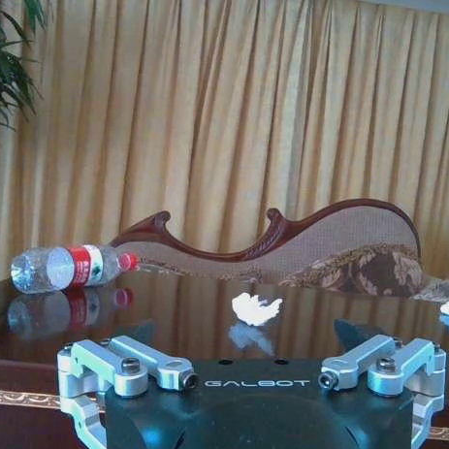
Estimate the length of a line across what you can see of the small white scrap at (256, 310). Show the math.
Physical size ≈ 6.2 cm
Edges: (232, 306), (277, 314)
Size in the image = √((277 - 232)² + (314 - 306)²) = 46 px
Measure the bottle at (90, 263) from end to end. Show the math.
Physical size ≈ 19.9 cm
Edges: (10, 273), (136, 258)
Size in the image = √((136 - 10)² + (273 - 258)²) = 127 px
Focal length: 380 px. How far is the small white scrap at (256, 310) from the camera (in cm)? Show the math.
Distance from the camera = focal length · physical size / size in the image = 380 · 6.2 / 46 = 51.2 cm
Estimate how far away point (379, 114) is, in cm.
251.8
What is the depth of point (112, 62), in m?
2.35
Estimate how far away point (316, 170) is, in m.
2.52
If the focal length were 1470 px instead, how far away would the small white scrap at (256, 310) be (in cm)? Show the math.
Distance from the camera = focal length · physical size / size in the image = 1470 · 6.2 / 46 = 198.1 cm
